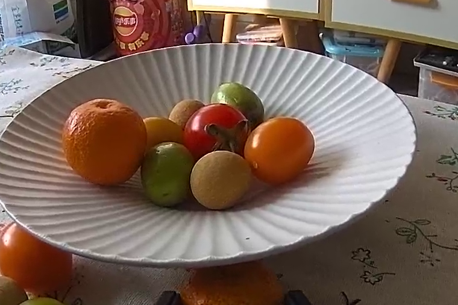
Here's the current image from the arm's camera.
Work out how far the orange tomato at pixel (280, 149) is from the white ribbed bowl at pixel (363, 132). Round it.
I'd say 5 centimetres.
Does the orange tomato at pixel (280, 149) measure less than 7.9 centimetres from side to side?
Yes
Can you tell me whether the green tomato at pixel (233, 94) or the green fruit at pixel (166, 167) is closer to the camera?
Going with the green fruit.
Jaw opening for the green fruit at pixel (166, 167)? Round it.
About 2 centimetres.
